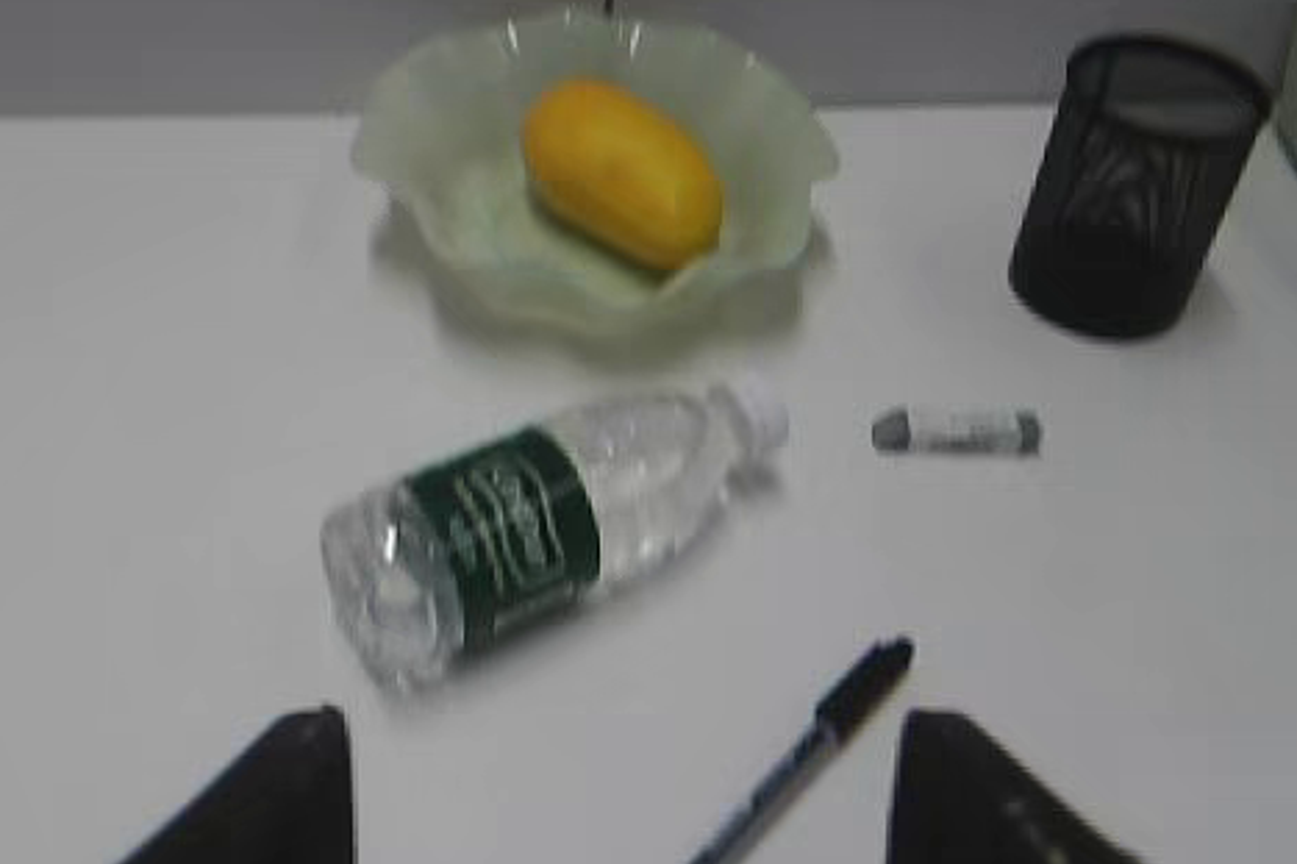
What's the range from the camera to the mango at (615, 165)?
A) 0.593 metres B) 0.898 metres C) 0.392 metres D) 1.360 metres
A
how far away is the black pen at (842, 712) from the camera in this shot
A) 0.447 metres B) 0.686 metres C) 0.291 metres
A
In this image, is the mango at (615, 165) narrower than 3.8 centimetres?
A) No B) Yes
A
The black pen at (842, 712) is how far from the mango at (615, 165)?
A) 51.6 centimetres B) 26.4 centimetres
B
